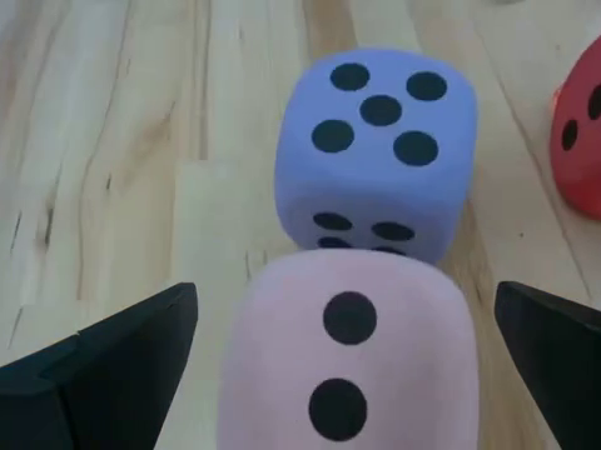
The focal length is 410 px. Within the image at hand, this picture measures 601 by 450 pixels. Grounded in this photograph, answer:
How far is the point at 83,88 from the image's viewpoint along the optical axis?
31.1 centimetres

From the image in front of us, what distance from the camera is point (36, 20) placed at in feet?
1.168

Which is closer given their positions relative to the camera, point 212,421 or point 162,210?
point 212,421

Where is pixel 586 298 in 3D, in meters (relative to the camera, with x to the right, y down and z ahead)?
(0.146, 0.037, 0.200)

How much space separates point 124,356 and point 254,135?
0.216 m

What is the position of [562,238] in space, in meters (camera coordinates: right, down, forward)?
(0.144, 0.007, 0.216)

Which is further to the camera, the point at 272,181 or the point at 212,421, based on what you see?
the point at 272,181

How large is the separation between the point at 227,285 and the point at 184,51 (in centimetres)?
19.8

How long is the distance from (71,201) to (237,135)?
114 millimetres

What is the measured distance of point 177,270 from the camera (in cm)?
23.4

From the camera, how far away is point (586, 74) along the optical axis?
0.656ft

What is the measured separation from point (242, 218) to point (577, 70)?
202mm

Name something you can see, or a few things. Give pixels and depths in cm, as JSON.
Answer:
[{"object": "pale pink die", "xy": [338, 350], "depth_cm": 12.6}, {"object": "violet-blue die", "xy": [376, 138], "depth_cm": 16.1}]

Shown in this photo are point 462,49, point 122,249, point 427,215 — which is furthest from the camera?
point 462,49

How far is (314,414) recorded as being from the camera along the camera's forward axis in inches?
4.63

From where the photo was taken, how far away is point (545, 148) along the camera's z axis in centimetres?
24.3

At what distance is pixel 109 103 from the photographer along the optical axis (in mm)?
301

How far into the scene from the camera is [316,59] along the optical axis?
29.9cm
